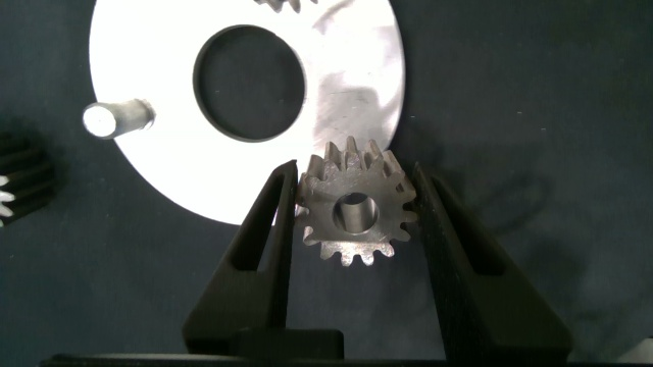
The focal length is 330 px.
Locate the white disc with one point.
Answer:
(347, 70)

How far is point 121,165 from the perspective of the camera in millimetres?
162

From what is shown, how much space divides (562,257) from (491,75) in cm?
11.2

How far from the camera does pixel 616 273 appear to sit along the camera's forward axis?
0.616ft

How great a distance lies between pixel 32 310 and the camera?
7.51 inches

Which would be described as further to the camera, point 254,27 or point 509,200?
point 509,200

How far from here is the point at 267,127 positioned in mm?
156

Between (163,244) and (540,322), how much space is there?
0.561 ft

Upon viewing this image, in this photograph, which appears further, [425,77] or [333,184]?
[425,77]

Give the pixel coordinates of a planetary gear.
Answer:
[355, 208]

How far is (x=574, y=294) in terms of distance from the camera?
192mm

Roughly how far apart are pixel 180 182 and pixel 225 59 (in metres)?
0.06

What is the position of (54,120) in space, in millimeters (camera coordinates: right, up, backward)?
(-128, 29, -155)

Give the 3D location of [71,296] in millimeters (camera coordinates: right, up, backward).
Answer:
(-146, -65, -188)

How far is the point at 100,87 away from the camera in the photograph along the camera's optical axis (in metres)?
0.14

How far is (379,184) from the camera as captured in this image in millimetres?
108

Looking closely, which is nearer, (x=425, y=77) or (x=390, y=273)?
(x=425, y=77)

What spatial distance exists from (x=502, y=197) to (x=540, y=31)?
0.260 feet

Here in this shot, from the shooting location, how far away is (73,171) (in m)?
0.16
